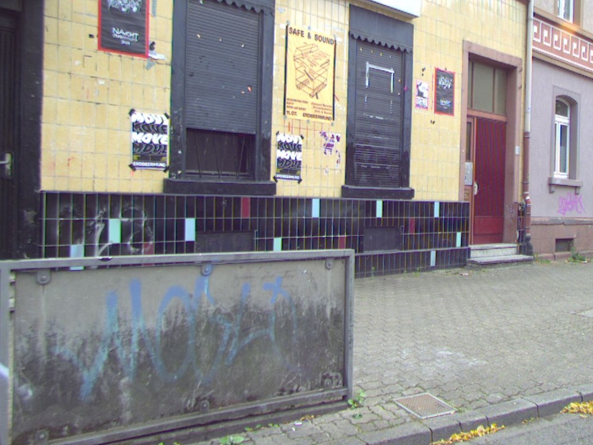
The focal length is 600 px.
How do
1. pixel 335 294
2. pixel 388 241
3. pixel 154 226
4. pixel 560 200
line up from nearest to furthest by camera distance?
pixel 154 226, pixel 335 294, pixel 388 241, pixel 560 200

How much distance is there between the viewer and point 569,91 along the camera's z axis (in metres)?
12.5

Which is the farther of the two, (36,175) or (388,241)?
(388,241)

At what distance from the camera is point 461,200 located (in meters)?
10.1

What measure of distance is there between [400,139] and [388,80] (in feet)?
2.96

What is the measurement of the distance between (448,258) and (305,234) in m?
3.11

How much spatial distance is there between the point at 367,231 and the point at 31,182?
459 cm

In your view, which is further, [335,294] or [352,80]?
[352,80]

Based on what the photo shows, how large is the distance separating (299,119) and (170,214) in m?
2.23

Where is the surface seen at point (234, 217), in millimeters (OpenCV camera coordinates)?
(-738, -63, 7382)

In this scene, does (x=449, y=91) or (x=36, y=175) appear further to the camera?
(x=449, y=91)

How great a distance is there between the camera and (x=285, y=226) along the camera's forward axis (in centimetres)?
783

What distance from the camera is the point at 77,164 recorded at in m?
6.34

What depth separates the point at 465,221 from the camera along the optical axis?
10154 mm

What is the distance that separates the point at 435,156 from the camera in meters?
9.80

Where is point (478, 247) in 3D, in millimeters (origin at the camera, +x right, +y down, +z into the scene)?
(3270, 442, 10476)

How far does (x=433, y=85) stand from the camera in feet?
31.8

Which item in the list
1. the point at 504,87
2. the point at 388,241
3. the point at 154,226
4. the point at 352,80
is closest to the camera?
the point at 154,226

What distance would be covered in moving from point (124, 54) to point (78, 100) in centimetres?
70

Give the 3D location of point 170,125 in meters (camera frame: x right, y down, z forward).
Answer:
(-1.41, -1.06, 6.89)

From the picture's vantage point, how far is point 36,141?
6087mm

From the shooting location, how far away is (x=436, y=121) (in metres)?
9.77

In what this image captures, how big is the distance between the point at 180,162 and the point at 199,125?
500mm
